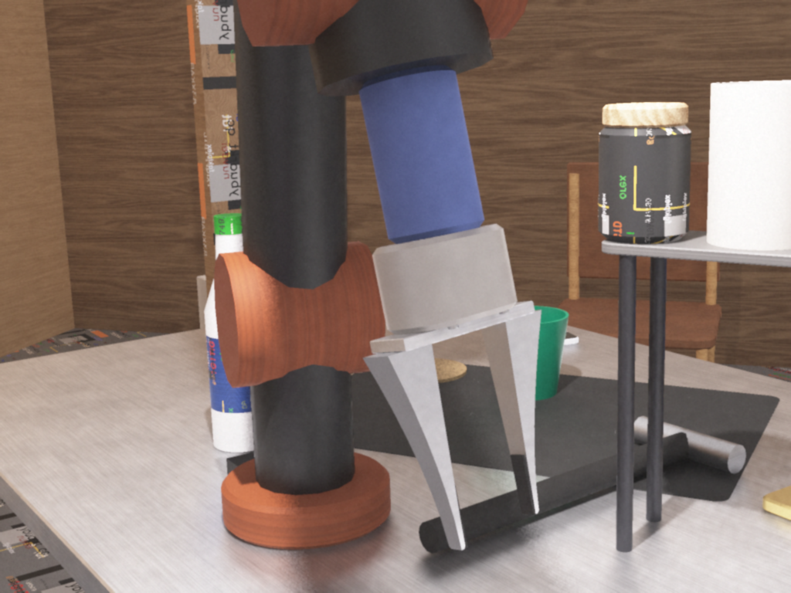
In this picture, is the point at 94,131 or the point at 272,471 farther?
the point at 94,131

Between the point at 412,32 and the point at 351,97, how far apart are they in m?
3.931

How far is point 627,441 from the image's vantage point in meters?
0.815

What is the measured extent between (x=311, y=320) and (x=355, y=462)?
16.7 centimetres

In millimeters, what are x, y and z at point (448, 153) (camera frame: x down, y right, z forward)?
(-64, 24, 487)

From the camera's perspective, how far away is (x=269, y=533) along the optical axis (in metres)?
0.855

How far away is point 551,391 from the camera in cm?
121.3

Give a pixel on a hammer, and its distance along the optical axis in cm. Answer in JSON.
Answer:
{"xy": [587, 482], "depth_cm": 92.4}

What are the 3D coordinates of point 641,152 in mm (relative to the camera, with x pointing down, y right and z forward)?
(-101, 172, 763)

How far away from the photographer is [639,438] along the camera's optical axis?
41.28 inches

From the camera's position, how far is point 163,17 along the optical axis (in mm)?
4522

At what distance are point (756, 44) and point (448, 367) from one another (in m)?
2.913

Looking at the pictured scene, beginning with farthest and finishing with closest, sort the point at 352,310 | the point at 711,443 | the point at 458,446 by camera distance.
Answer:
the point at 458,446
the point at 711,443
the point at 352,310

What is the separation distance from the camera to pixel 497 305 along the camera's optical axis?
0.500 m

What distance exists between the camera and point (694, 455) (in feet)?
3.279

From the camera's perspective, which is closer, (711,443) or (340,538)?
(340,538)

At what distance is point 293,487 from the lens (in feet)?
2.866

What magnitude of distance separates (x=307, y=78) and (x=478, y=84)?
3452 mm
